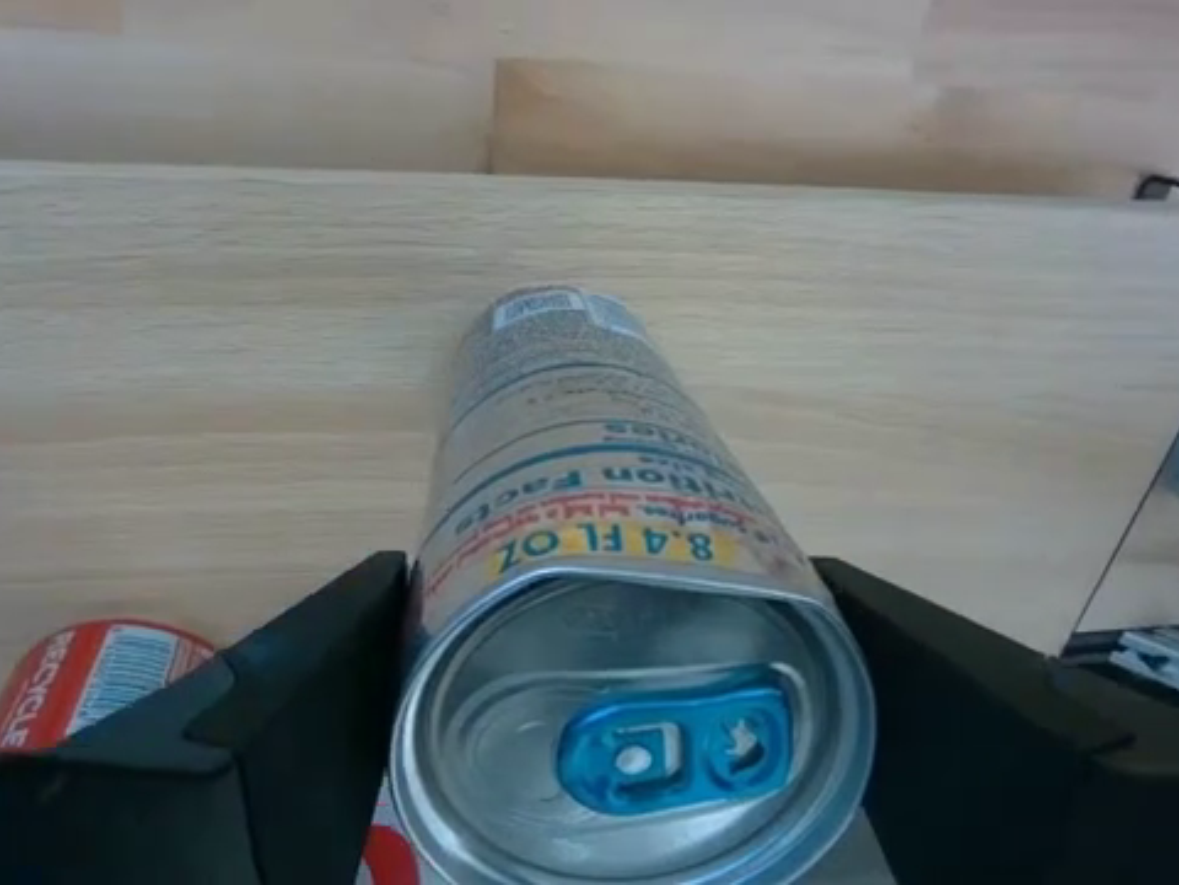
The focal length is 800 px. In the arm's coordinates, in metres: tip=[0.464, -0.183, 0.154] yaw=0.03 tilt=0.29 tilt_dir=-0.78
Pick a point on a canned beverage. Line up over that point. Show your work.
Canned beverage: pixel (634, 728)
Spot straight below the gripper: (608, 588)
Gap right in the picture: about -0.006 m (measured in the arm's xy plane; from this camera angle, the point appears right of the landing spot)
Gap up in the picture: about 0.008 m (measured in the arm's xy plane; from this camera angle, the point appears below the landing spot)
Picture right, in the arm's axes = (cos(yaw), sin(yaw)) = (cos(0.03), sin(0.03)) = (1.000, 0.030)
Picture up, in the arm's axes = (-sin(yaw), cos(yaw)) = (-0.030, 1.000)
Move = gap right * picture right + gap up * picture up = -0.006 * (1.000, 0.030) + 0.008 * (-0.030, 1.000) = (-0.006, 0.008) m
New position = tip + move = (0.464, -0.183) + (-0.006, 0.008) = (0.458, -0.175) m
Distance to move = sqrt((-0.006)^2 + 0.008^2) = 0.010 m
Lined up to begin with (within 0.02 m)? 0.010 < 0.02, so yes
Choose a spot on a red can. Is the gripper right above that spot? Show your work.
Red can: pixel (104, 662)
Spot straight below the gripper: (608, 588)
Gap right in the picture: about -0.107 m
Gap up in the picture: about -0.080 m
Picture right, in the arm's axes = (cos(yaw), sin(yaw)) = (cos(0.03), sin(0.03)) = (1.000, 0.030)
Picture up, in the arm's axes = (-sin(yaw), cos(yaw)) = (-0.030, 1.000)
Move = gap right * picture right + gap up * picture up = -0.107 * (1.000, 0.030) + (-0.080) * (-0.030, 1.000) = (-0.105, -0.083) m
New position = tip + move = (0.464, -0.183) + (-0.105, -0.083) = (0.359, -0.266) m
Distance to move = sqrt((-0.105)^2 + (-0.083)^2) = 0.134 m
Lined up (within 0.02 m)? 0.134 >= 0.02, so no
